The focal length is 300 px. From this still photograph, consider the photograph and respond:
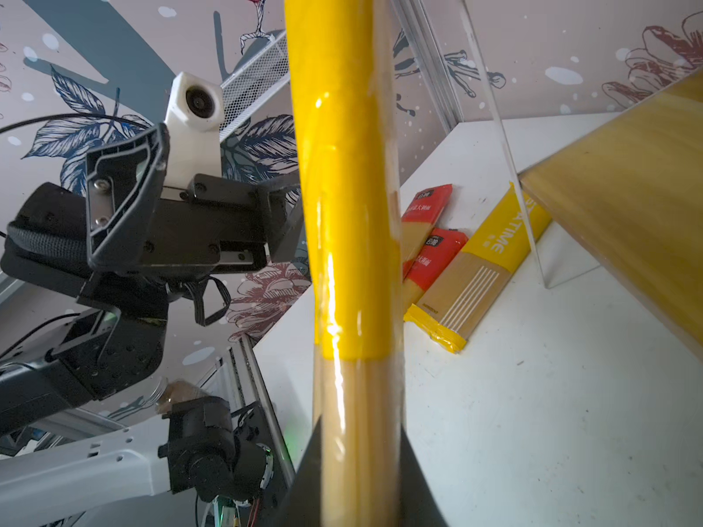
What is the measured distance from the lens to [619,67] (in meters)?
0.454

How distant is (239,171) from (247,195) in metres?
0.396

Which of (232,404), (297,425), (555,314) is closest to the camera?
(555,314)

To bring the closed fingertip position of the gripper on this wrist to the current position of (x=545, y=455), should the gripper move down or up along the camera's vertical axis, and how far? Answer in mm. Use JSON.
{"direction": "down", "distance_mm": 114}

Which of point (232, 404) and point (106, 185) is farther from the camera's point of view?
point (232, 404)

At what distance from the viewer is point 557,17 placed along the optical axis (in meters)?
0.470

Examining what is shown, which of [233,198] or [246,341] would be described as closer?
[233,198]

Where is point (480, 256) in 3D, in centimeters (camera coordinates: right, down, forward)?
(18.3, -0.9, 41.3)

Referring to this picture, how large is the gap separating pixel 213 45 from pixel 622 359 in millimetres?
708

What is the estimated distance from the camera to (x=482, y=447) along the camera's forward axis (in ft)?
0.977

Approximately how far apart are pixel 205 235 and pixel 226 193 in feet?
0.123

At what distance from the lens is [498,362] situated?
13.35 inches

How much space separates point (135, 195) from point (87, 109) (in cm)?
48.0

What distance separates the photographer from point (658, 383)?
251mm

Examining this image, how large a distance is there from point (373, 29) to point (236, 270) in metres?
0.209

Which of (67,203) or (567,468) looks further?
(567,468)

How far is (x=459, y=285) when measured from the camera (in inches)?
15.93

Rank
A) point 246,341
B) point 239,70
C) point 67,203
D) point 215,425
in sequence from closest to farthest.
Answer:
1. point 67,203
2. point 215,425
3. point 239,70
4. point 246,341

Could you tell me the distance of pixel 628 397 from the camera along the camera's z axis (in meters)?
0.256

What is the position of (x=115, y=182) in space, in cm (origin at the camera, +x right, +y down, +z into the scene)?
(-13.6, -4.4, 17.4)

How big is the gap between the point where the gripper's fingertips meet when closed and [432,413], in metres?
0.293

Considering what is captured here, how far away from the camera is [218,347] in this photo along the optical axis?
685 mm

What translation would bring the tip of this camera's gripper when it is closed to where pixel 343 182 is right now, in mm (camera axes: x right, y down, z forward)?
(-3, -64, -38)

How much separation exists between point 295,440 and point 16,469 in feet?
0.931

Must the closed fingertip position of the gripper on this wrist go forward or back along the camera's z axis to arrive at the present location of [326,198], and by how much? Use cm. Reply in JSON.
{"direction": "back", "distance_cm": 3.7}

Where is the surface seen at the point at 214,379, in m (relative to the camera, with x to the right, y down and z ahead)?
(-0.297, 0.236, 0.654)

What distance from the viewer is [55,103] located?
0.454 m
